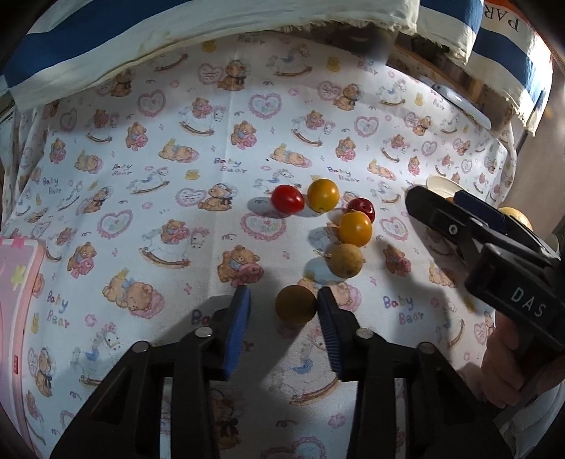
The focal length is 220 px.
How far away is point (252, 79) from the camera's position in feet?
0.600

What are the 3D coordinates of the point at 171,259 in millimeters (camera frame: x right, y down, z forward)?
(-76, 16, 135)

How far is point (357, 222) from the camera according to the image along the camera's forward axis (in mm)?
156

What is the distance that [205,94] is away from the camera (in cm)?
18.6

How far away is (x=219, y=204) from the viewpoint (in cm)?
17.6

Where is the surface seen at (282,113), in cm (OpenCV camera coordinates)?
(0.1, -13.8, 21.9)

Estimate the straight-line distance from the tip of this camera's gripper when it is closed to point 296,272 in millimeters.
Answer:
22

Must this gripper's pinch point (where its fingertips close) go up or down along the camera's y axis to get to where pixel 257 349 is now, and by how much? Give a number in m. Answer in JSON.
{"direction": "down", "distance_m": 0.029}

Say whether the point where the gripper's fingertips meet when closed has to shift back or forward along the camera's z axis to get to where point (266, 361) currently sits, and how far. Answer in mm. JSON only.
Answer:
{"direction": "back", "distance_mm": 26}

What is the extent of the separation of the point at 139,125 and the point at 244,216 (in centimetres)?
17.5

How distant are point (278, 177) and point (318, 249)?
0.093 m

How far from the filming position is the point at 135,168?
0.193 m

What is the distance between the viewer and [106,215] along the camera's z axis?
5.78 inches

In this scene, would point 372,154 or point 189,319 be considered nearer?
point 189,319

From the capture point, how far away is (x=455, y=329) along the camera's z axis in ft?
0.426

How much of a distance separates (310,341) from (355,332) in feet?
0.164

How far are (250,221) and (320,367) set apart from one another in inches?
4.62

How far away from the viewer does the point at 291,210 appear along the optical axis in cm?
17.5

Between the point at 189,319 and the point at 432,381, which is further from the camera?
the point at 189,319

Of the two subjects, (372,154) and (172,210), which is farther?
(372,154)

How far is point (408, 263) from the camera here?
16.9cm

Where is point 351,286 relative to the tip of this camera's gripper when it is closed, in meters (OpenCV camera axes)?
(0.050, 0.001, 0.016)

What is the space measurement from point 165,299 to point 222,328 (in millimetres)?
65

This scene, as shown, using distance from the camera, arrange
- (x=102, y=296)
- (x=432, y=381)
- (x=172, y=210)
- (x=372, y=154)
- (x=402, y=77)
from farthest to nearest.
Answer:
(x=372, y=154), (x=402, y=77), (x=172, y=210), (x=102, y=296), (x=432, y=381)

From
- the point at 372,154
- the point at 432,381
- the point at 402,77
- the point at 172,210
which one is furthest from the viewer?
the point at 372,154

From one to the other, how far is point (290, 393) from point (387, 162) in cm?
30.5

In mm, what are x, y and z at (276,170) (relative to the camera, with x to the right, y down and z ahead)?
(-5, -69, 224)
